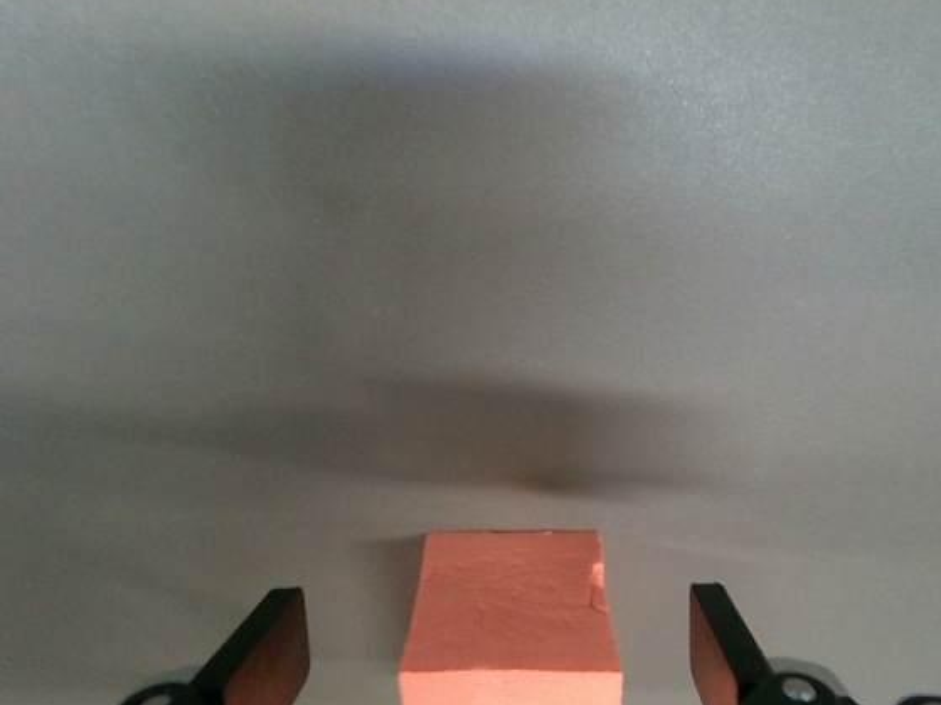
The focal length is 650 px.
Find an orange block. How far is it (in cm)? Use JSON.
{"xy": [510, 667], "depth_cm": 16.8}
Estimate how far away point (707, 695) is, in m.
0.136
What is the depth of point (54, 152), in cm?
17.5
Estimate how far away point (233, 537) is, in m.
0.219
